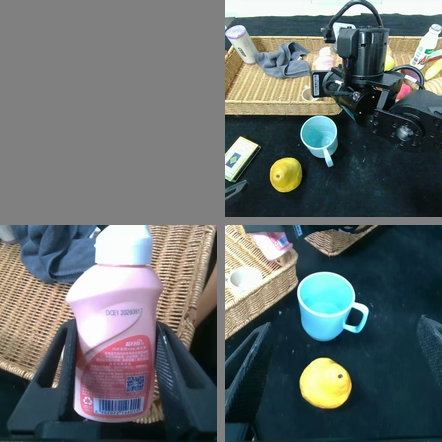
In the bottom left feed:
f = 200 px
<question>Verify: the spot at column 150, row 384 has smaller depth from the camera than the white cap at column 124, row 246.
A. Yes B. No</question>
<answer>B.</answer>
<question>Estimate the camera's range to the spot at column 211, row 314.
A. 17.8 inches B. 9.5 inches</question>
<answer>B.</answer>
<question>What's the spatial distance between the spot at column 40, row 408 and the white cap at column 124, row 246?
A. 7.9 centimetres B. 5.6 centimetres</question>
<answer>A.</answer>
